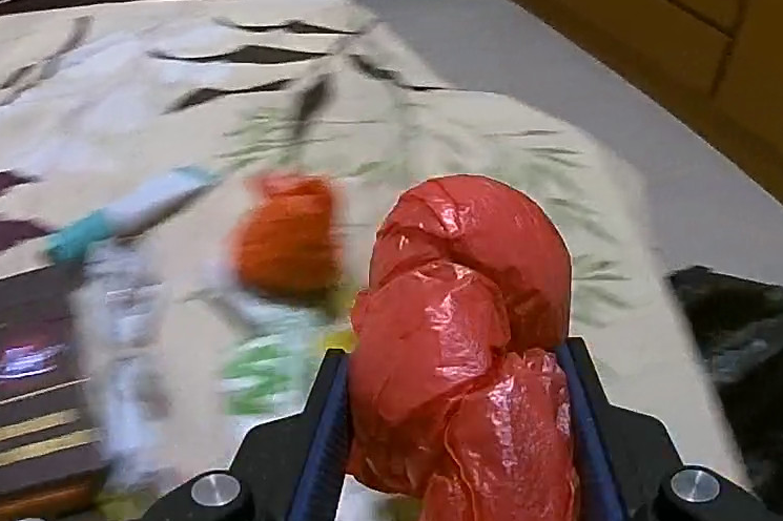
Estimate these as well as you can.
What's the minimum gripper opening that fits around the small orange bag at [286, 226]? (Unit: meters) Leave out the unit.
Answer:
0.041
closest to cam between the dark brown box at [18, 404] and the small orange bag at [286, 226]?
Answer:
dark brown box
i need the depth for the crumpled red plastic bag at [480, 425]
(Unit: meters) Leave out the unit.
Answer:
0.092
